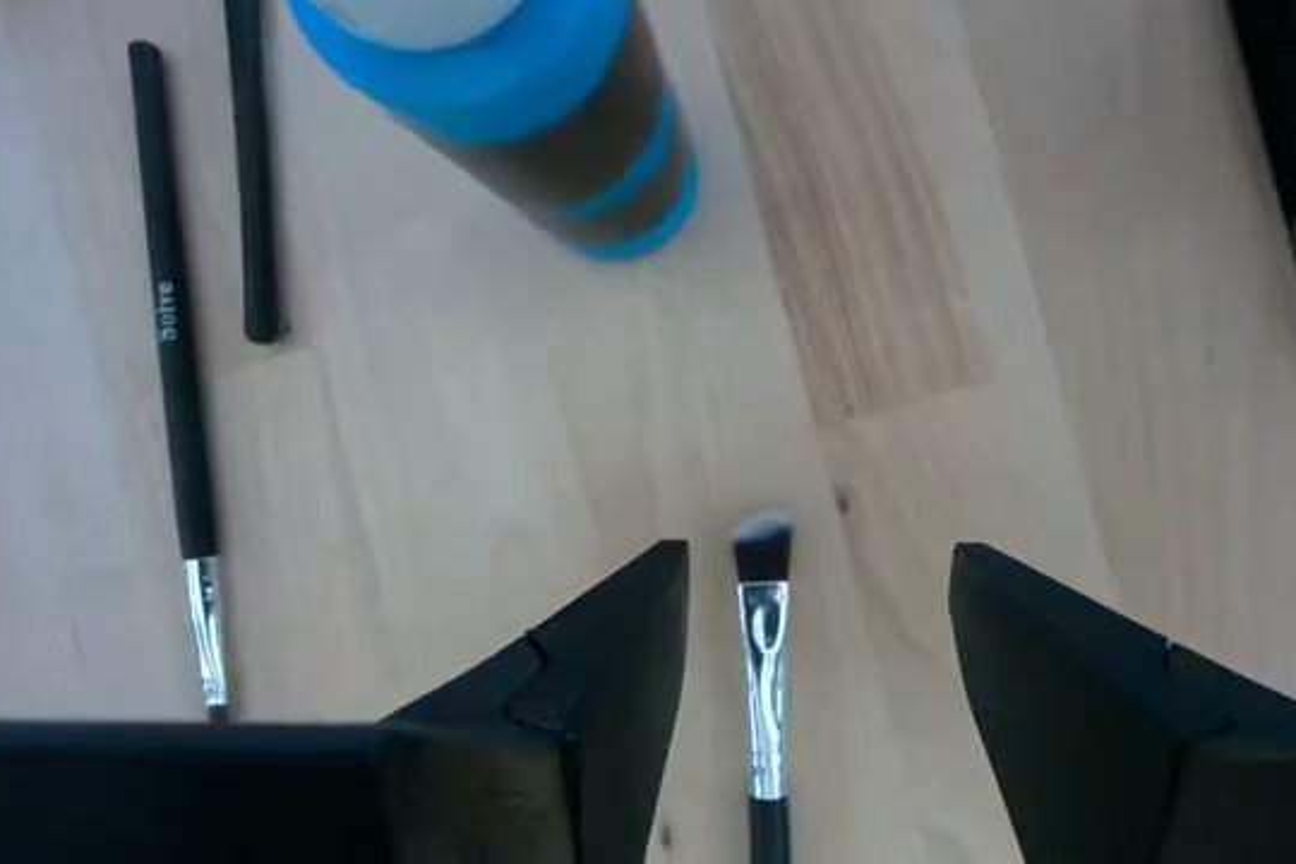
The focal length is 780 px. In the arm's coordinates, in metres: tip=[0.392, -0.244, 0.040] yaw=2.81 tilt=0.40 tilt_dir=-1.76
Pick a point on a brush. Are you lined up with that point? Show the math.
Brush: pixel (764, 536)
Going straight down, the gripper lands at: (812, 548)
Error right in the image ~ -0.009 m
Error up in the image ~ 0.002 m
Image right, in the arm's axes = (cos(yaw), sin(yaw)) = (cos(2.81), sin(2.81)) = (-0.946, 0.326)
Image up, in the arm's axes = (-sin(yaw), cos(yaw)) = (-0.326, -0.946)
Move = error right * image right + error up * image up = -0.009 * (-0.946, 0.326) + 0.002 * (-0.326, -0.946) = (0.008, -0.005) m
New position = tip + move = (0.392, -0.244) + (0.008, -0.005) = (0.400, -0.249) m
Length of the move = sqrt(0.008**2 + (-0.005)**2) = 0.009 m
Lined up (within 0.02 m)? 0.009 < 0.02, so yes
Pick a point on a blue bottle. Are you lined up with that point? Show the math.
Blue bottle: pixel (524, 82)
Going straight down, the gripper lands at: (812, 548)
Error right in the image ~ -0.030 m
Error up in the image ~ 0.053 m
Image right, in the arm's axes = (cos(yaw), sin(yaw)) = (cos(2.81), sin(2.81)) = (-0.946, 0.326)
Image up, in the arm's axes = (-sin(yaw), cos(yaw)) = (-0.326, -0.946)
Move = error right * image right + error up * image up = -0.030 * (-0.946, 0.326) + 0.053 * (-0.326, -0.946) = (0.011, -0.060) m
New position = tip + move = (0.392, -0.244) + (0.011, -0.060) = (0.403, -0.304) m
Length of the move = sqrt(0.011**2 + (-0.060)**2) = 0.061 m
Lined up (within 0.02 m)? 0.061 >= 0.02, so no
